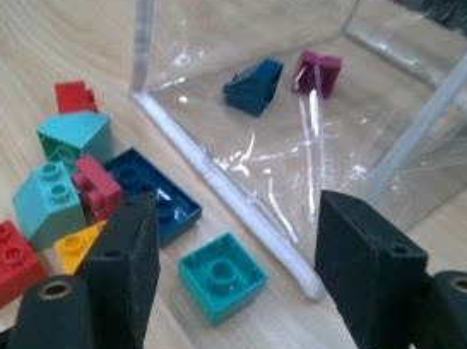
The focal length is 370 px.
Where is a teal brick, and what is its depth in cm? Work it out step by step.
Pixel: (74, 134)
Edges: (43, 147), (109, 136)
Span in pixels = √((109 - 43)² + (147 - 136)²) = 67 px
Real span ≈ 3.9 cm
Depth = focal length · real span / span in pixels = 370 · 3.9 / 67 = 21.5 cm
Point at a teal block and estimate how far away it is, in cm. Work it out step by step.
Pixel: (223, 278)
Edges: (192, 296), (250, 256)
Span in pixels = √((250 - 192)² + (296 - 256)²) = 70 px
Real span ≈ 3.4 cm
Depth = focal length · real span / span in pixels = 370 · 3.4 / 70 = 18.0 cm
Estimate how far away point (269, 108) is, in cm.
29.5
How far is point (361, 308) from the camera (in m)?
0.076
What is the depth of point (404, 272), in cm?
6.9
